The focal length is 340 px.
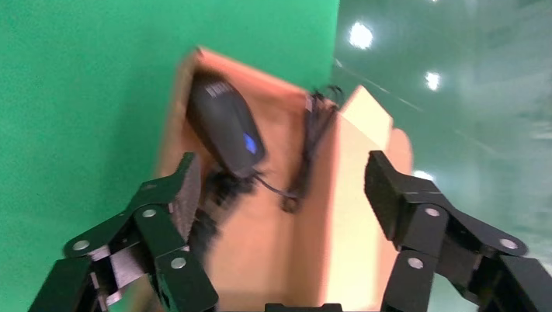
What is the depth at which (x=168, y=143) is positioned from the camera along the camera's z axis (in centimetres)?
31.4

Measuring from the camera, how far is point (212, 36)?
0.36 meters

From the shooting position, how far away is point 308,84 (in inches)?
17.31

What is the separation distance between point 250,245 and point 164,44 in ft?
0.73

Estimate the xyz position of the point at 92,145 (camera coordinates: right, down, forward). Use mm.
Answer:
(-156, -9, 281)

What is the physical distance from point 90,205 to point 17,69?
12.0cm

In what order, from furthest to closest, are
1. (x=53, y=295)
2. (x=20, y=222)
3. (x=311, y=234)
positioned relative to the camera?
(x=311, y=234), (x=20, y=222), (x=53, y=295)

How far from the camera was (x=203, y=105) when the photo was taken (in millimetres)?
303

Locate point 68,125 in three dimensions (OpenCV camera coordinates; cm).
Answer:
(-17.1, -2.5, 27.2)

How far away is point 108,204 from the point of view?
0.28 meters

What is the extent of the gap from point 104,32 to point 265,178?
0.698ft

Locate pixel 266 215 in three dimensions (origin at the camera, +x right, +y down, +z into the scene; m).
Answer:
(-0.011, 0.065, 0.374)

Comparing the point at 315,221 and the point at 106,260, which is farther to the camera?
the point at 315,221

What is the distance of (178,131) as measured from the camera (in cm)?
31.8

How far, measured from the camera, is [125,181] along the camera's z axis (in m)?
0.29

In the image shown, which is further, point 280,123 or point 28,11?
point 280,123

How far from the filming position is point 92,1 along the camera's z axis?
0.961 feet

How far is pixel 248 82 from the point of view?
357 millimetres

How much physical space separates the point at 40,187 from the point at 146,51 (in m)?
0.15

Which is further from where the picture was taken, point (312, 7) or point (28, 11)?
point (312, 7)

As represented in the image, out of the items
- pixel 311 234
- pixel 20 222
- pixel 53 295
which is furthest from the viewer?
pixel 311 234

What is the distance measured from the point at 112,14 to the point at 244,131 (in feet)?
0.53

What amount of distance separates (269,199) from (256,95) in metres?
0.12
